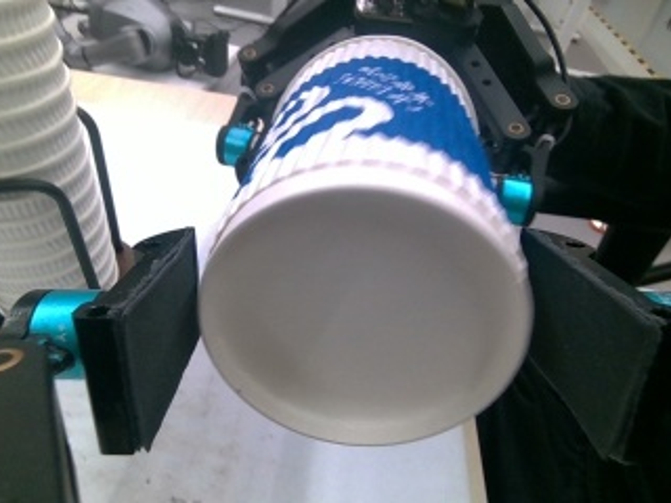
depth reading for the point at (101, 283) - 11.3 inches
the point at (45, 208) rearward offset from the point at (267, 338) - 5.8 inches
distance the point at (45, 208) to the point at (78, 156) - 1.3 inches
the point at (669, 334) camera depth - 2.5 inches
viewer distance to the point at (412, 426) - 3.5 inches
